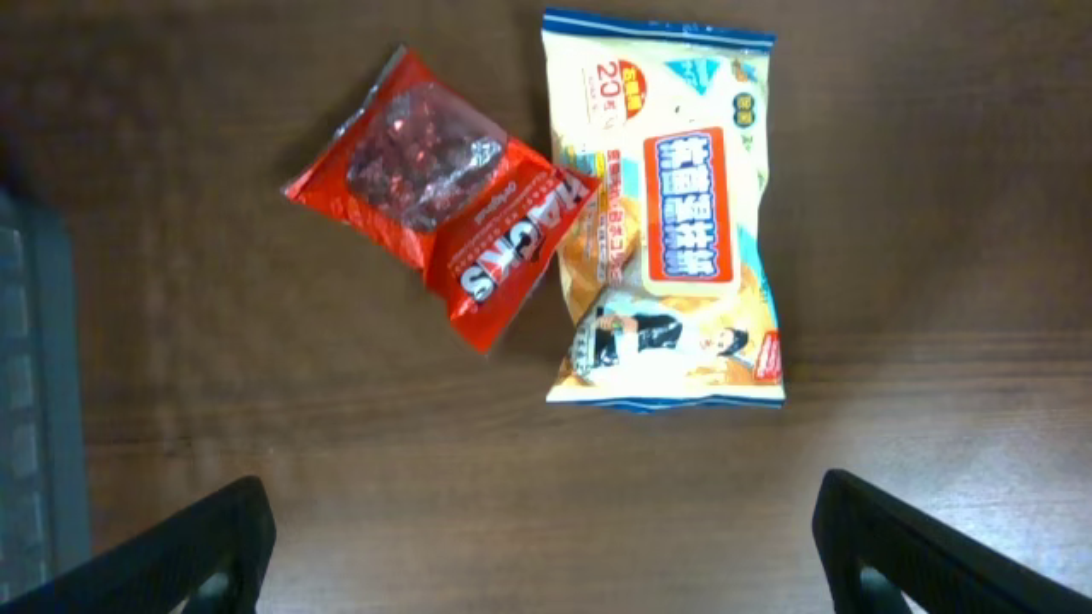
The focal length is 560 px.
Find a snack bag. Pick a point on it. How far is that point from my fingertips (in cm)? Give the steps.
Where the fingertips would meet: pixel (540, 504), depth ≈ 9.5 cm
Snack bag: pixel (464, 203), depth ≈ 31.1 cm
Forward = object depth - fingertip depth = 31.1 - 9.5 = 21.6 cm
Right of the fingertips ≈ -4.5 cm
Down from the fingertips ≈ -9.2 cm
Total distance = √(forward² + right² + down²) = √(21.6² + (-4.5)² + (-9.2)²) = 23.9 cm
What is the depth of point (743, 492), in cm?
33.2
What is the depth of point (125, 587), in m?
0.063
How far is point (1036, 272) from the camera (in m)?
0.330
